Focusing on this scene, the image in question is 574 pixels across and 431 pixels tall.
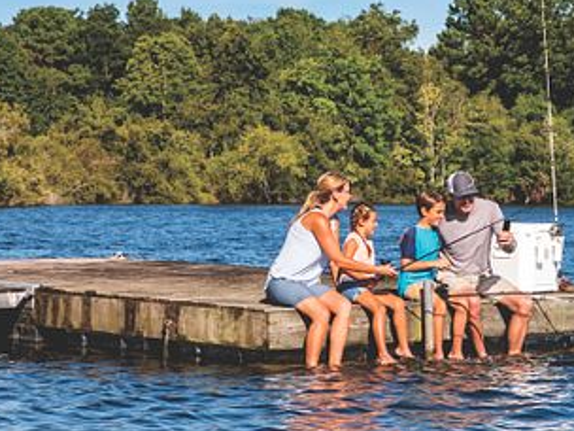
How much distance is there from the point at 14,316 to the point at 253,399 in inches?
246

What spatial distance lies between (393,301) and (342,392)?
2341 millimetres

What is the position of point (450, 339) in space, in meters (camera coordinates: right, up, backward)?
(2.25, -1.71, -19.32)

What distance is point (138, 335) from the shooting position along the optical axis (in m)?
19.4

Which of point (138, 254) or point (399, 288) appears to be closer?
point (399, 288)

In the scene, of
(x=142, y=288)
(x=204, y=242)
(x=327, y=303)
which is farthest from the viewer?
(x=204, y=242)

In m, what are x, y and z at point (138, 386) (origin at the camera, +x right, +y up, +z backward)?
(-1.77, -2.05, -17.19)

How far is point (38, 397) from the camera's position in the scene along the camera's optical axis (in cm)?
1653

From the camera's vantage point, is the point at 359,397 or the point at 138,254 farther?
the point at 138,254

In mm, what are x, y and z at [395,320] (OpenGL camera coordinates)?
(1426, -1381, -18451)

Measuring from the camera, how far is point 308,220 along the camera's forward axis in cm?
1681

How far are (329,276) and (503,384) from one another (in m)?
6.03

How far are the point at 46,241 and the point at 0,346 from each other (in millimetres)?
32500

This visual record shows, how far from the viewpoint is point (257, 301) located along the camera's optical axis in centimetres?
1876

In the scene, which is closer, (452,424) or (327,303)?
(452,424)

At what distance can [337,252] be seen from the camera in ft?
55.2

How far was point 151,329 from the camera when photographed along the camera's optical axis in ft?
63.0

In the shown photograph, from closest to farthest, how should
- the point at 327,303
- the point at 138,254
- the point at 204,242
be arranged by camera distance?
the point at 327,303 → the point at 138,254 → the point at 204,242

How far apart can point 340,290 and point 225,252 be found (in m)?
29.4

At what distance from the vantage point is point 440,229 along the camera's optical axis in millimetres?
18562

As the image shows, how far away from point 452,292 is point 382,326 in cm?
112

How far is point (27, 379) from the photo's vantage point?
1810 cm

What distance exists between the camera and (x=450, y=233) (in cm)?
1852
